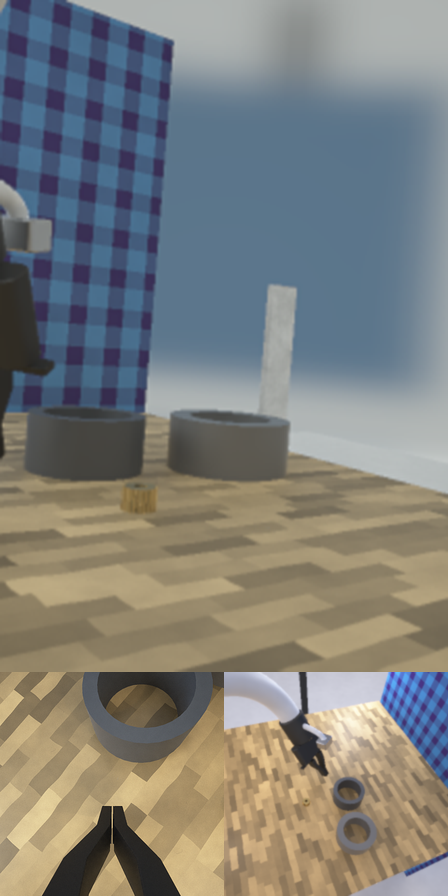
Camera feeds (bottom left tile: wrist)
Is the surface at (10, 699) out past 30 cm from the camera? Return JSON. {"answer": false}
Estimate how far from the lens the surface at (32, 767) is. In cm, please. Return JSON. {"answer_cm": 18.4}
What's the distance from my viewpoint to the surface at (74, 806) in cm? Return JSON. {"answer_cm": 17.4}
